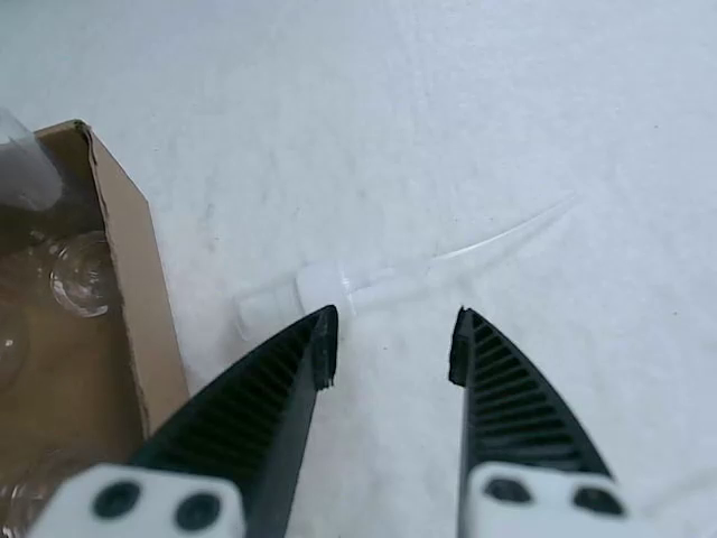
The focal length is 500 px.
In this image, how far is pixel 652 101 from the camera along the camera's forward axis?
0.818 ft

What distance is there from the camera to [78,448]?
18.6 cm

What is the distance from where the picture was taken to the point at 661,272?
207 mm

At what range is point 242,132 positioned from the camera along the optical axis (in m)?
0.253

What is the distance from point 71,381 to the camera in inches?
7.78

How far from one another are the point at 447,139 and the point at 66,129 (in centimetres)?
15.9

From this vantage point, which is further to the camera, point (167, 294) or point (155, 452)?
point (167, 294)

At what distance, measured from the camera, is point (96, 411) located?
0.192 m

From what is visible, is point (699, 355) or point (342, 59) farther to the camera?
point (342, 59)

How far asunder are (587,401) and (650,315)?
45 millimetres

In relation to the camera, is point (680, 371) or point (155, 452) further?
point (680, 371)

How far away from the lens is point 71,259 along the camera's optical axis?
215mm

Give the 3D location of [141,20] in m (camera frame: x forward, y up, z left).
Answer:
(0.293, 0.144, 0.132)

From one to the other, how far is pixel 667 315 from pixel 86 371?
0.228 metres

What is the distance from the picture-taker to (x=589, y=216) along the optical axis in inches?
8.69

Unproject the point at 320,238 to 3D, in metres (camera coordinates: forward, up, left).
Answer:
(0.223, 0.014, 0.021)

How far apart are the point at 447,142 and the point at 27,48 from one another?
0.804 feet
